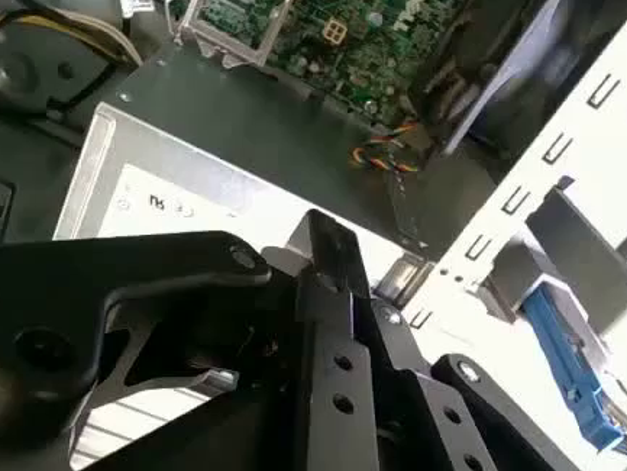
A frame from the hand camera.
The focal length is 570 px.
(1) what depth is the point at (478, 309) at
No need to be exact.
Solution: The depth is 30 cm.
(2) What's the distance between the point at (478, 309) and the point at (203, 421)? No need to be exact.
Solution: ~24 cm
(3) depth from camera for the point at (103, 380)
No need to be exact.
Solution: It's 9 cm away.
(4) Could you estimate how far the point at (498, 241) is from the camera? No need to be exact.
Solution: The depth is 21 cm.
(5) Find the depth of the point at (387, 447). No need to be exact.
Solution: Depth: 9 cm.
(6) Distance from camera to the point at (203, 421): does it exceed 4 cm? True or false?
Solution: True
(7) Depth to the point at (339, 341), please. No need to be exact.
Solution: Around 10 cm.
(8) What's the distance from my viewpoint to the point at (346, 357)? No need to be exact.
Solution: About 9 cm from the camera.
